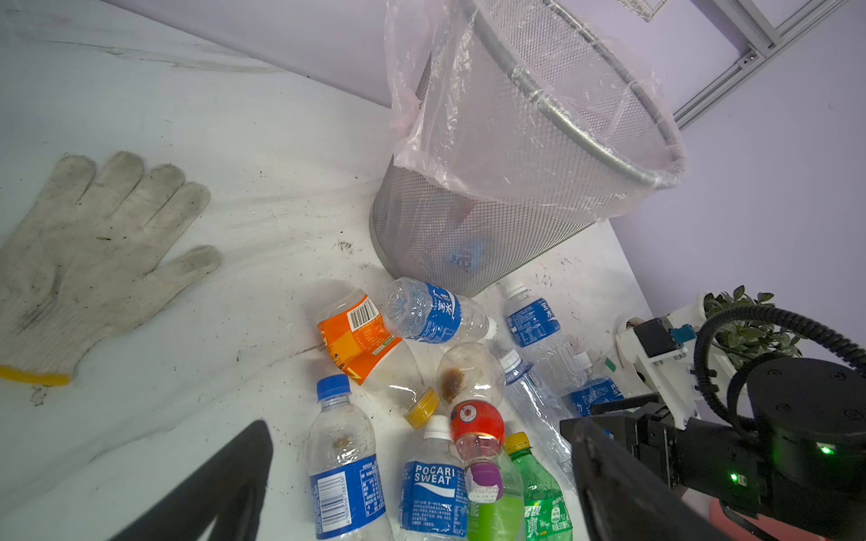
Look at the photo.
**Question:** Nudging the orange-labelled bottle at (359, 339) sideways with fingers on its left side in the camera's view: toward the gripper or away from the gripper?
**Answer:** toward the gripper

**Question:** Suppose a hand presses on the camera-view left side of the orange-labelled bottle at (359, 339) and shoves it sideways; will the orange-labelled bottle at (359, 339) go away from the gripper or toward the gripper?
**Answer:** toward the gripper

